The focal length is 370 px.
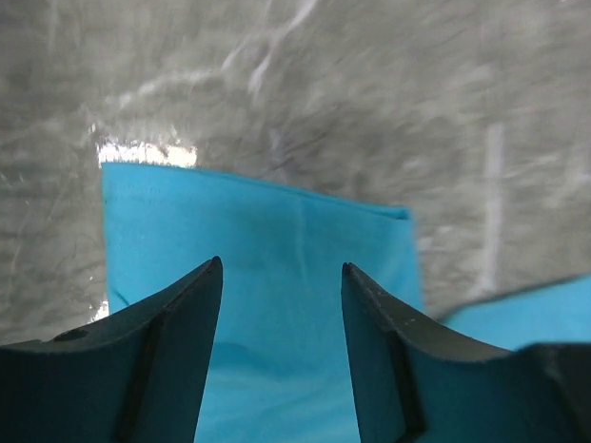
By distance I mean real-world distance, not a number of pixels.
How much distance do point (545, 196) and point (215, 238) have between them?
0.203 meters

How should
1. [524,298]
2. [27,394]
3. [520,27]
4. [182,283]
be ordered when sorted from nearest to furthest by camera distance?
[27,394] < [182,283] < [520,27] < [524,298]

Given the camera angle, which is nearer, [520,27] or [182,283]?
[182,283]

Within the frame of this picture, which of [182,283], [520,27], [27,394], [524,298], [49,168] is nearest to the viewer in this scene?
[27,394]

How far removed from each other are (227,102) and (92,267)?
10.9 centimetres

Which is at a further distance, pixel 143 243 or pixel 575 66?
pixel 575 66

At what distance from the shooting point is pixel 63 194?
18.1cm

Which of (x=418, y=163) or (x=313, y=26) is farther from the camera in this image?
(x=418, y=163)

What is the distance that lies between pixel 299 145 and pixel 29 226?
140 millimetres

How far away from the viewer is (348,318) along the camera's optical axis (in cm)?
13.1

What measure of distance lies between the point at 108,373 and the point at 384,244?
0.175 m

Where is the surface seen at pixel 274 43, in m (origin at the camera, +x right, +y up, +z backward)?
(-0.011, 0.090, -0.188)

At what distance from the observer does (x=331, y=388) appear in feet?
0.727

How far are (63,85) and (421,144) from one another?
185mm

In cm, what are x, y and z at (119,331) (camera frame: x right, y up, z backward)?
(-3.7, -2.3, -7.8)

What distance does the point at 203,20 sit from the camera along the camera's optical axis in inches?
7.10

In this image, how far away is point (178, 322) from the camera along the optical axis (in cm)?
9.6

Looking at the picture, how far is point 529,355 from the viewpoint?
0.118ft

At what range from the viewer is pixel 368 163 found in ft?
0.678

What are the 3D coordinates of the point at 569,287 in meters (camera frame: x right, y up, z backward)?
(0.182, -0.044, -0.244)

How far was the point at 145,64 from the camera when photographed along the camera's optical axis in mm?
179

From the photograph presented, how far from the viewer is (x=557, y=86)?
221mm

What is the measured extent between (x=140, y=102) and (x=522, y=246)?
0.780 feet
